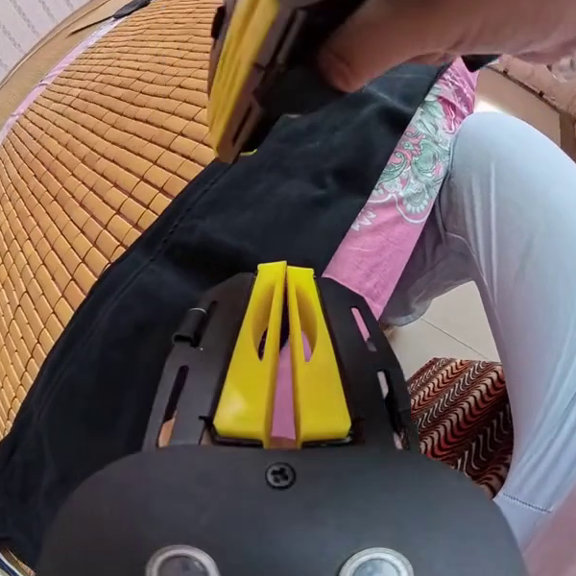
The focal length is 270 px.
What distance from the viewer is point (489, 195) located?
26.3 centimetres

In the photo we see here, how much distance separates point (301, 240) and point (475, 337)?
2.834 feet

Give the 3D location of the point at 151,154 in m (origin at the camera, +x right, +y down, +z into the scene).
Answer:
(-0.205, -0.194, 0.338)

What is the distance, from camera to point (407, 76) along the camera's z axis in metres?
0.293

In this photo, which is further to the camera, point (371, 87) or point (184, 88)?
point (184, 88)

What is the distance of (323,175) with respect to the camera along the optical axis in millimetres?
277

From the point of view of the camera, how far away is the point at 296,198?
0.276m

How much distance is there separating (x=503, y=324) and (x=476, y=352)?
696mm

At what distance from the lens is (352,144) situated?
0.278 m

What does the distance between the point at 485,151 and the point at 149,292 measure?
44.5 cm

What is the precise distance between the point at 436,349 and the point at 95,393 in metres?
0.907

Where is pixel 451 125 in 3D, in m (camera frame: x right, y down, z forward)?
(0.255, -0.246, 0.321)

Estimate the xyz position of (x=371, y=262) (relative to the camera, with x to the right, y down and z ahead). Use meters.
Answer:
(0.091, -0.027, 0.287)

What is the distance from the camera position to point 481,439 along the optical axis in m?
0.319

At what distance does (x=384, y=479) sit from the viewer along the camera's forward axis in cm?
4.8

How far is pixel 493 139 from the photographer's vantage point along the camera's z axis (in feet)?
0.850

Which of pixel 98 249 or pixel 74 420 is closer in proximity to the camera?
pixel 74 420

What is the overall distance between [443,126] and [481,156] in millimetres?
82

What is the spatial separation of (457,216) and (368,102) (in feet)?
0.659

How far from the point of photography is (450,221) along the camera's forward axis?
0.351 metres

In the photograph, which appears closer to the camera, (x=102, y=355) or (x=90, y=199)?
(x=102, y=355)
